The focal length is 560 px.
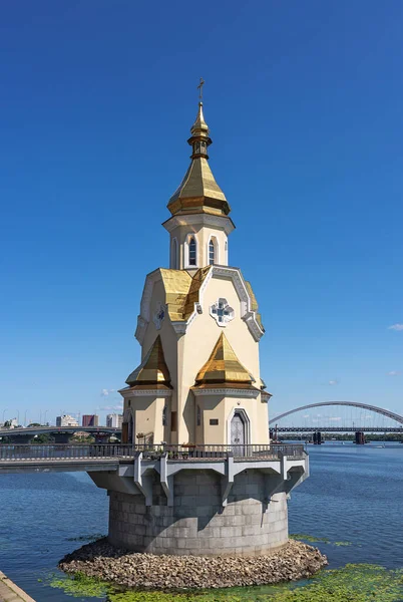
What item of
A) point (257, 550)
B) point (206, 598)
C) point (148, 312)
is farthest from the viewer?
point (148, 312)

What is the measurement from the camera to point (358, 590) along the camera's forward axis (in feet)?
77.1

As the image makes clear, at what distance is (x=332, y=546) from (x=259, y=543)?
806 centimetres

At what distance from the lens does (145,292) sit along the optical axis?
33.2 meters

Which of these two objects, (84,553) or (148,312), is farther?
(148,312)

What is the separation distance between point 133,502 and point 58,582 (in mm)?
4546

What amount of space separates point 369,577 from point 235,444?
854 cm

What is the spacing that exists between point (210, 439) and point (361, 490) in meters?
39.6

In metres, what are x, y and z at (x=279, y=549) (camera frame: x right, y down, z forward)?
(3.69, 11.79, 26.48)

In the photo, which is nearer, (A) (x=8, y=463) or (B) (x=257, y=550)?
(A) (x=8, y=463)

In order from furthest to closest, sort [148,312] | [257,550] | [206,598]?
[148,312]
[257,550]
[206,598]

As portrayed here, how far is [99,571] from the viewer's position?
80.5 ft

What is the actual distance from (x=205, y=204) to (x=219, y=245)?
8.60 feet

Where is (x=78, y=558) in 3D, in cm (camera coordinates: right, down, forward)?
(-584, 1223, 2650)

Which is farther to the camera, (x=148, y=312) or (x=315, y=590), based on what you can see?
(x=148, y=312)

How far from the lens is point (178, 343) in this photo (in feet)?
95.1

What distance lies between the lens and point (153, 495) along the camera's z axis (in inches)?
993

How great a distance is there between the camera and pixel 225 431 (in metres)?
27.5

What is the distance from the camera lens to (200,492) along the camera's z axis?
25094 millimetres

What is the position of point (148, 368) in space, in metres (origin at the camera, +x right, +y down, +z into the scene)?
(-2.78, 3.57, 29.41)

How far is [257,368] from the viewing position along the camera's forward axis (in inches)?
1238

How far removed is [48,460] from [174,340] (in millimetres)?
9098

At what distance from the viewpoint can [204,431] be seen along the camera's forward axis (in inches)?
1088
